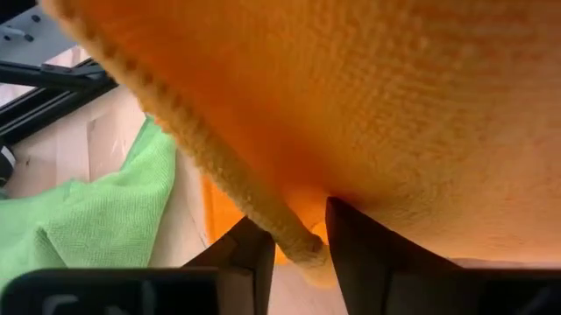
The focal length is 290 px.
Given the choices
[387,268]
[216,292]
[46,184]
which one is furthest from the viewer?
[46,184]

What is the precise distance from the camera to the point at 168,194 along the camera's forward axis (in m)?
0.265

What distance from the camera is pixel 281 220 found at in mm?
85

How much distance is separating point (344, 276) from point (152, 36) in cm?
8.3

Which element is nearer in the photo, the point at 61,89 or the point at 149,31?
the point at 149,31

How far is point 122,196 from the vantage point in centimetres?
24.0

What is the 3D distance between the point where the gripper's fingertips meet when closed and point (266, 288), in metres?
0.038

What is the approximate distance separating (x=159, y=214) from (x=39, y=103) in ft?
1.031

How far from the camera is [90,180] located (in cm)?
32.9

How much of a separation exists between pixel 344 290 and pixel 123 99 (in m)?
0.405

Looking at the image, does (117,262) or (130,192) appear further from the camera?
(130,192)

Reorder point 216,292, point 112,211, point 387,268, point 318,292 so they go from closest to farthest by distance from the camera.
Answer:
point 216,292 < point 387,268 < point 318,292 < point 112,211

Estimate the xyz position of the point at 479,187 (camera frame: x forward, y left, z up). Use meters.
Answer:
(0.094, -0.067, -0.010)

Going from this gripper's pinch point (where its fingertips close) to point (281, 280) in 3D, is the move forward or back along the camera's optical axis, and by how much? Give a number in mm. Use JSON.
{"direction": "forward", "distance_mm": 109}

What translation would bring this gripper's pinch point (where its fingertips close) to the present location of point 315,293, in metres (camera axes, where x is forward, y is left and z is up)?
(0.097, -0.017, -0.080)

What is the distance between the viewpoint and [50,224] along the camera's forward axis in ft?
0.662

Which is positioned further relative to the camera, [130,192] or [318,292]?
[130,192]

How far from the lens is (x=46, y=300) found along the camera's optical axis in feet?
0.118

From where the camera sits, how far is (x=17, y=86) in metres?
0.450

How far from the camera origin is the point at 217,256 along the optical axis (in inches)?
2.43

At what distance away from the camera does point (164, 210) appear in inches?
10.98

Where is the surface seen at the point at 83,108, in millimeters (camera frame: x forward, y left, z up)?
(408, 281, 74)

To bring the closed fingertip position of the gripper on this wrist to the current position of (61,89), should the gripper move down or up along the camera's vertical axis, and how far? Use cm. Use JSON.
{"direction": "up", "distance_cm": 11.4}

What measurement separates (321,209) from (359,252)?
0.039 m

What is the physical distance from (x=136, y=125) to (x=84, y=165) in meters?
0.078

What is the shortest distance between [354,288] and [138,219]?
211 mm

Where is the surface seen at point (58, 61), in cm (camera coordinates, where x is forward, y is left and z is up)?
(49.8, 38.9, 17.3)
